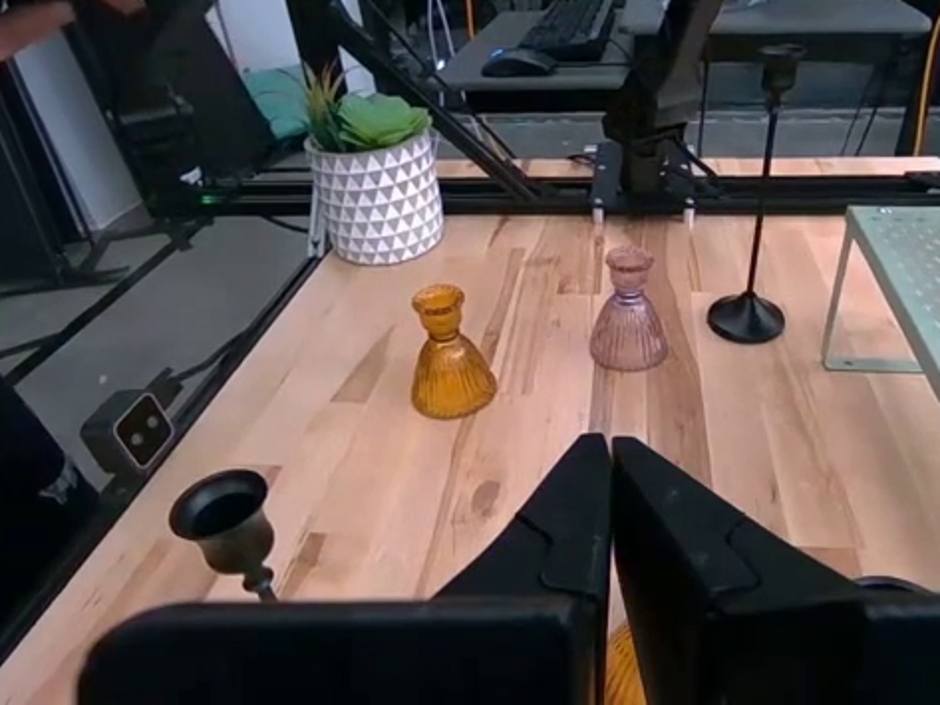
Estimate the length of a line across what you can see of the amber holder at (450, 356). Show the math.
Physical span ≈ 10.6 cm
Edges: (454, 284), (454, 418)
Apparent span = 418 - 284 = 134 px
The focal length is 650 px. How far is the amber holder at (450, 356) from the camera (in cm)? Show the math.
Depth = focal length · physical span / apparent span = 650 · 10.6 / 134 = 51.4 cm
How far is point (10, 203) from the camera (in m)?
2.475
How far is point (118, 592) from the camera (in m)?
0.396
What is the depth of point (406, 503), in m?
0.446
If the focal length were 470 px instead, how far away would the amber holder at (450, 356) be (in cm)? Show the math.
Depth = focal length · physical span / apparent span = 470 · 10.6 / 134 = 37.2 cm
